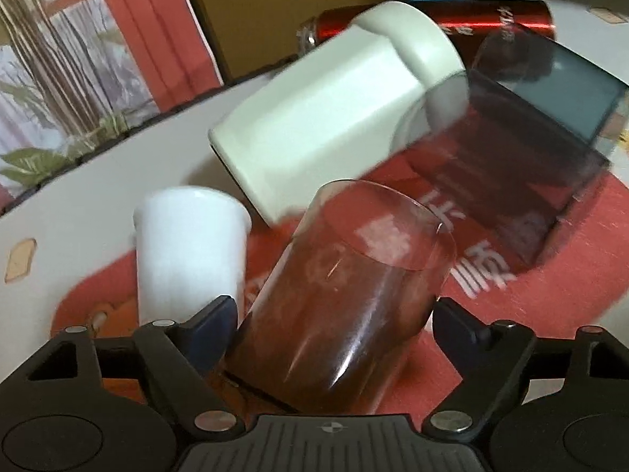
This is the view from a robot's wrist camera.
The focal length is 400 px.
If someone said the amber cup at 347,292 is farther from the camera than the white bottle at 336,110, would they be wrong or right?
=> wrong
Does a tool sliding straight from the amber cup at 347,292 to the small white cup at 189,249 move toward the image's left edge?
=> yes
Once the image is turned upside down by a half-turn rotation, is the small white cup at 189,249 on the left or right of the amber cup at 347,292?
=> right
